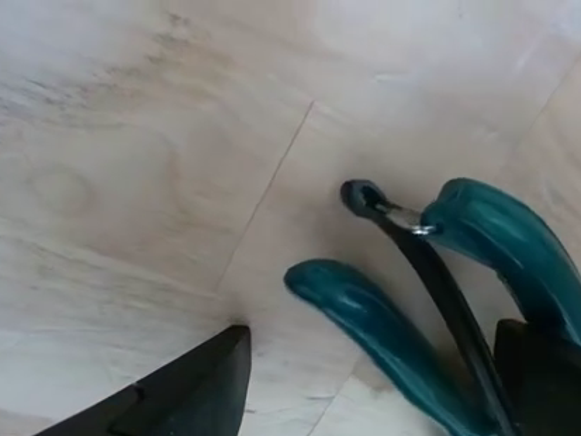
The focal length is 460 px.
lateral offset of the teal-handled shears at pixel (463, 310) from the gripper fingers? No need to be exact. 2 cm to the right
